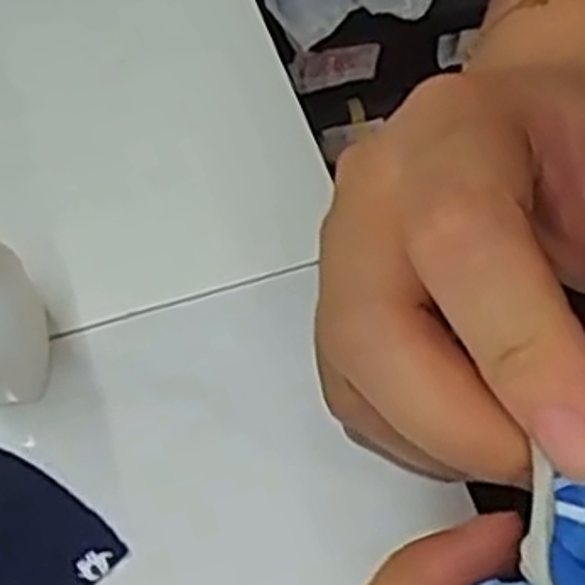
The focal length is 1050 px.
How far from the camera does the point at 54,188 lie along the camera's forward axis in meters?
0.346

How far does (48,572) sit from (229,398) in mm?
68

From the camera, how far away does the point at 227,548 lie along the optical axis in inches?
11.10

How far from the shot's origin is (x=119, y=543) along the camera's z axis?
11.02 inches

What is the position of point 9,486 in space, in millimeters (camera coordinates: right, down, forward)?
(-77, 52, 285)

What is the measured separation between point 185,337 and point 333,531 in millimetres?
70

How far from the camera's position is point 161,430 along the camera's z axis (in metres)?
0.297

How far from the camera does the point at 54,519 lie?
28.1cm

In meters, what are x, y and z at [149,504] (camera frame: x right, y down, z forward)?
(-0.039, 0.057, 0.286)

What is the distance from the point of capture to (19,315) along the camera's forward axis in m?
0.265

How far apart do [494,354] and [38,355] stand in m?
0.162

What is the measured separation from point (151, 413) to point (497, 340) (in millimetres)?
162

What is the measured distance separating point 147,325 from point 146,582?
0.073m

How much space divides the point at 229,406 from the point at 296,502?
3.4 centimetres

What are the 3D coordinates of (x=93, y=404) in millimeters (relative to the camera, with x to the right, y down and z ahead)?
(-57, 32, 298)

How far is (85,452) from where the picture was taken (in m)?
0.291

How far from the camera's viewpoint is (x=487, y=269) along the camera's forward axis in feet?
0.503

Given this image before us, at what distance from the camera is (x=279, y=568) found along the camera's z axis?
280 millimetres
